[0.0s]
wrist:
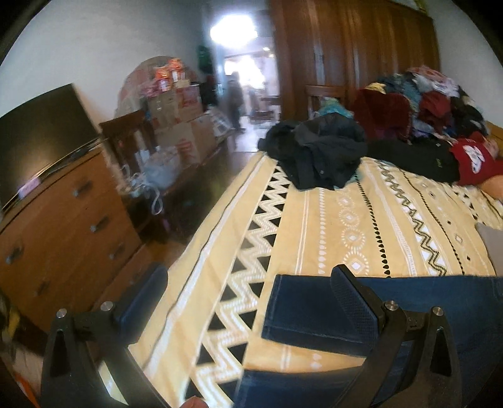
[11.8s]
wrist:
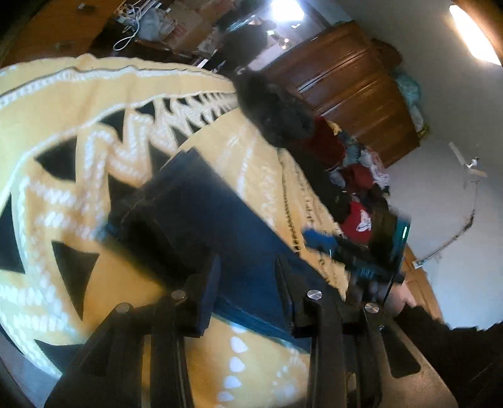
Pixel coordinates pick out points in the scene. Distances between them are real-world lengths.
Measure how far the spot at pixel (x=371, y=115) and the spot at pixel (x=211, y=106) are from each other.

2496 mm

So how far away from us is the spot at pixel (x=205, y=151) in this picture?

303 mm

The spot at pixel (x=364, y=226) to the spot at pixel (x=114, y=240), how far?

1575 mm

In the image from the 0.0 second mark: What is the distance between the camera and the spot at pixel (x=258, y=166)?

888 mm

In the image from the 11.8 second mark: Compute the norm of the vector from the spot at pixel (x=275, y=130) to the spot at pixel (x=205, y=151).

620 mm

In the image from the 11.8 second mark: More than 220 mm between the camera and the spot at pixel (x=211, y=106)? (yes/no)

Yes

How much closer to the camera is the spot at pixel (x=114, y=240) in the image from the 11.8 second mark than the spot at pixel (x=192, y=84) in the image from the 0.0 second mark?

1287 mm

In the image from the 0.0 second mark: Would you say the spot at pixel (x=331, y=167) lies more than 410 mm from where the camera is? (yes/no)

Yes

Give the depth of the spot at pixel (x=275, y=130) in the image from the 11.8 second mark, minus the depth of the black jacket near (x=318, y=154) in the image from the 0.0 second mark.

151 mm

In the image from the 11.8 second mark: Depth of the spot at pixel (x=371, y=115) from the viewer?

1961 mm

